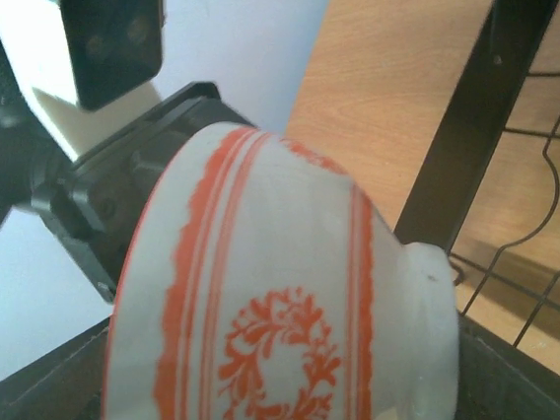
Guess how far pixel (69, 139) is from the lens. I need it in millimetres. 146 millimetres.
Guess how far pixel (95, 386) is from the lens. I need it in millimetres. 76 millimetres.
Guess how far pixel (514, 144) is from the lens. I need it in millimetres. 268 millimetres.
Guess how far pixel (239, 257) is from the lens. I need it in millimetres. 71 millimetres.
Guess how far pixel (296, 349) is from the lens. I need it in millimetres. 69 millimetres.
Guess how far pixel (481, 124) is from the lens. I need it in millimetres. 249 millimetres.
